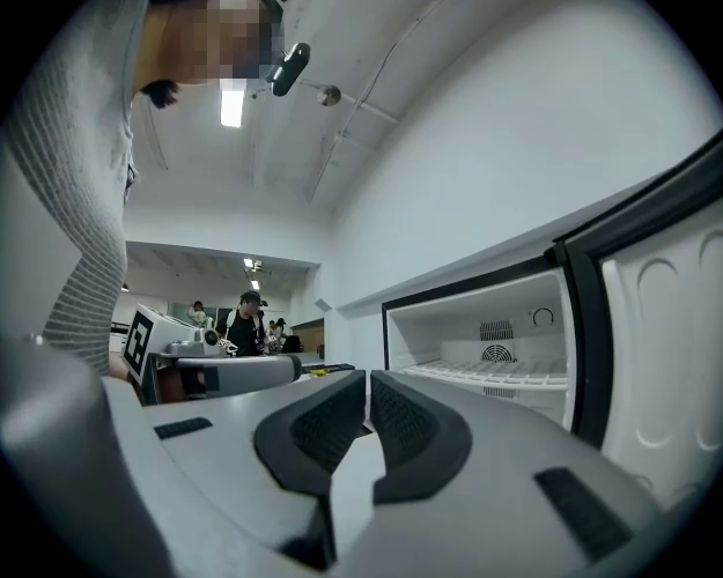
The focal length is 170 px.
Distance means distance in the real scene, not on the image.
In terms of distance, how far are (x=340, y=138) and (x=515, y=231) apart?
1.816 m

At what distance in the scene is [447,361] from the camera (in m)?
0.480

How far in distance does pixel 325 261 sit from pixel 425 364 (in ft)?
7.309

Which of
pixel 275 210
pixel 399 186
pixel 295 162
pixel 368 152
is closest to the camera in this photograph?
pixel 399 186

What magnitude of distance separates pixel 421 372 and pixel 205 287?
18.773ft

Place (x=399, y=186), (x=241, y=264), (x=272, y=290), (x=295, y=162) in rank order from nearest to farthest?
(x=399, y=186) < (x=295, y=162) < (x=241, y=264) < (x=272, y=290)

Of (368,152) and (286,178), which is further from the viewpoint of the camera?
(286,178)

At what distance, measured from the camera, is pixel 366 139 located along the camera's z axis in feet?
5.182

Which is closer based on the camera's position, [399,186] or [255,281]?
[399,186]

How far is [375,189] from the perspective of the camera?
168.2 cm

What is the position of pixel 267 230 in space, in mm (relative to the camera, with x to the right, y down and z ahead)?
(-1265, -786, 2152)

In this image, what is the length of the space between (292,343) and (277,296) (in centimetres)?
222.1

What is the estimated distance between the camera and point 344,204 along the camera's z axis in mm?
2393

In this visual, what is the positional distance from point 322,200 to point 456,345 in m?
2.735

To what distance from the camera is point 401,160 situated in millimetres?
1317

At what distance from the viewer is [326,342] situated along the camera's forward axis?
2341mm

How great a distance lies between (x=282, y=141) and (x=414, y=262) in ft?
6.845

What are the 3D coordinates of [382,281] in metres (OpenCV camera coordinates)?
(0.174, -0.063, 1.456)

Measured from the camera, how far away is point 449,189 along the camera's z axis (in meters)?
0.912

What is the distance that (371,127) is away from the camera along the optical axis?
4.732ft

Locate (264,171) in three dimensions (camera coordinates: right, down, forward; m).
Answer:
(-1.330, -1.594, 1.960)

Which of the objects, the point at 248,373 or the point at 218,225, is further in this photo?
the point at 218,225

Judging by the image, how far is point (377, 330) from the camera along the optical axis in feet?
5.187
